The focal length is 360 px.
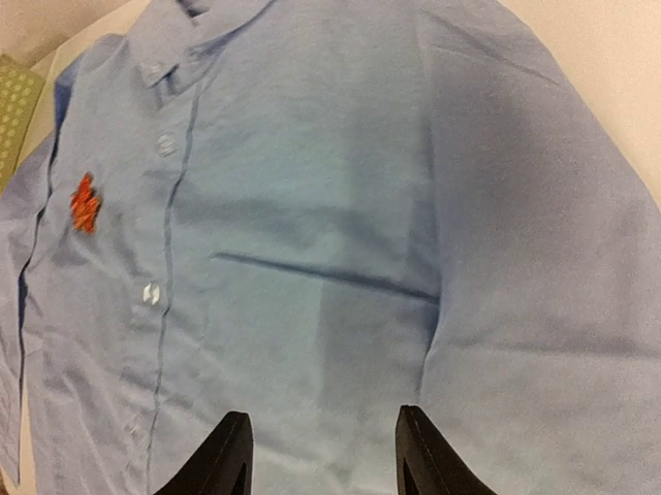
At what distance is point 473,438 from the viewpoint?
0.117 meters

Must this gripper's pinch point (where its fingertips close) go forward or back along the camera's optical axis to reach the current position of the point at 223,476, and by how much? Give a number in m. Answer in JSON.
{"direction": "back", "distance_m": 0.024}

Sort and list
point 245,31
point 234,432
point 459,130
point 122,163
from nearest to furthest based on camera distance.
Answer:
point 234,432
point 459,130
point 245,31
point 122,163

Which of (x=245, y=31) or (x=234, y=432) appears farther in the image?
(x=245, y=31)

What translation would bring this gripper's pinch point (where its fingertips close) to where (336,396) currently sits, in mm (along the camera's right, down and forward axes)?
(6, 11, 50)

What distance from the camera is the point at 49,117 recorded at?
1.046 ft

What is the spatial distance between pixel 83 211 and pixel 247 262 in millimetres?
170

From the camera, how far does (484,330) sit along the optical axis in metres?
0.122

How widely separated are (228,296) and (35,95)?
45.0 centimetres

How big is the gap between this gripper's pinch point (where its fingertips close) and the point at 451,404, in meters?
0.059

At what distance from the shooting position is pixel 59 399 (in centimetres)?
23.1

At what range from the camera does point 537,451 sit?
0.346 ft

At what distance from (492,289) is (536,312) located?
0.020 m

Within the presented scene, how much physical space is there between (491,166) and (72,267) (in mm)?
292

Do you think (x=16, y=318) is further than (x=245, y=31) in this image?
Yes

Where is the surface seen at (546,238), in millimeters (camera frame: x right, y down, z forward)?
(84, -4, 116)

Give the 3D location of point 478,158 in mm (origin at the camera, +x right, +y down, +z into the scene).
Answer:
(63, -36, 131)

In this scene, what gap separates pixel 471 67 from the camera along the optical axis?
136mm

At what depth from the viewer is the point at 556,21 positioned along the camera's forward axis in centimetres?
12.6

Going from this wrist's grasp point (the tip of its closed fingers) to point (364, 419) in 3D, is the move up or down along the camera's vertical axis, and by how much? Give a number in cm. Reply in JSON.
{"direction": "down", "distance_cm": 2.0}

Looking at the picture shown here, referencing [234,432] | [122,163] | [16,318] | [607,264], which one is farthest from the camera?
[16,318]

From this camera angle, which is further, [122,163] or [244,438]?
[122,163]

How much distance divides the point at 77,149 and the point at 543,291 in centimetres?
35.2

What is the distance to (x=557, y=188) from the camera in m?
0.116

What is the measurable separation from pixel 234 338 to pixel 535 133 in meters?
0.165

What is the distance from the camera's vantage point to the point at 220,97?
192 millimetres

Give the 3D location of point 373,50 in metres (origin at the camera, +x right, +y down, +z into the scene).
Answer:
(0.025, -0.099, 0.158)
